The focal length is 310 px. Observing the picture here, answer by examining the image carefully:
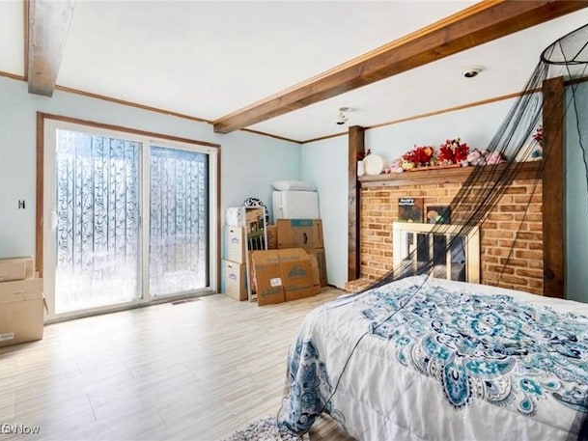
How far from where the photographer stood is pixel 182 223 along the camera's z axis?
4.24 meters

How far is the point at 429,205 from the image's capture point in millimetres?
3751

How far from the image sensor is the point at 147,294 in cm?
388

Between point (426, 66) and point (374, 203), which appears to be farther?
point (374, 203)

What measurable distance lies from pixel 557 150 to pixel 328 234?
10.1ft

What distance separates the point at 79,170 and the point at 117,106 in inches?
33.5

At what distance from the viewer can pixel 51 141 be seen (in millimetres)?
3169

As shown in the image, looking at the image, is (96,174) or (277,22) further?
(96,174)

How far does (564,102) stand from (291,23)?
169 centimetres

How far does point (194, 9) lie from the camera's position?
188 cm

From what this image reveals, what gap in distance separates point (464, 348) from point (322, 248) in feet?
12.2

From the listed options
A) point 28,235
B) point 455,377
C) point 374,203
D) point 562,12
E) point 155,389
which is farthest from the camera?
point 374,203

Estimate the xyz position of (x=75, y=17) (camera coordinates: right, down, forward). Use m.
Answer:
(-1.42, -1.32, 1.98)

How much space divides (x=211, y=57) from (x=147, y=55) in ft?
1.68

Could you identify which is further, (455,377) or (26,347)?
(26,347)

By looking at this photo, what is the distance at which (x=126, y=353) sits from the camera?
2582mm

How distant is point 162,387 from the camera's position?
2103mm

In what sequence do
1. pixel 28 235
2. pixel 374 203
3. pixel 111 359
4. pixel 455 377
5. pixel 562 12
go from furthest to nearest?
pixel 374 203 > pixel 28 235 > pixel 111 359 > pixel 562 12 > pixel 455 377

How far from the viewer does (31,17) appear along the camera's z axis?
6.10 ft

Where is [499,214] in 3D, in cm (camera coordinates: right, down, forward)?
(214, -6, 322)

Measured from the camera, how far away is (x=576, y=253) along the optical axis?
2.72m

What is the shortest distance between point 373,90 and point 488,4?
1400 mm

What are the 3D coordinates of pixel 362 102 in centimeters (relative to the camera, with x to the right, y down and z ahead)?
(78, -135, 351)
